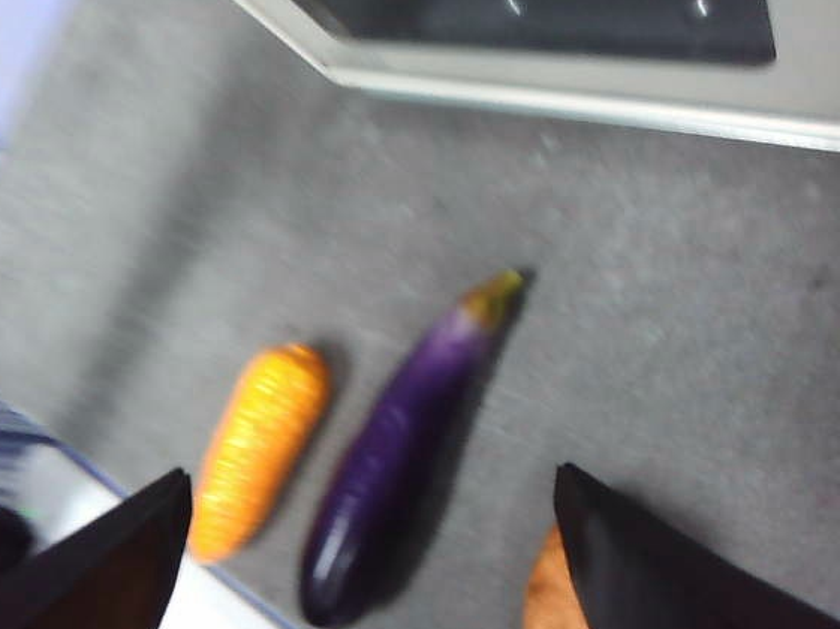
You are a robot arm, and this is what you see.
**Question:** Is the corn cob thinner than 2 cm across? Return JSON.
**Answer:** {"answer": false}

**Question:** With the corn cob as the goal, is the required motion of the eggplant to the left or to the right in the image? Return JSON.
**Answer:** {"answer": "left"}

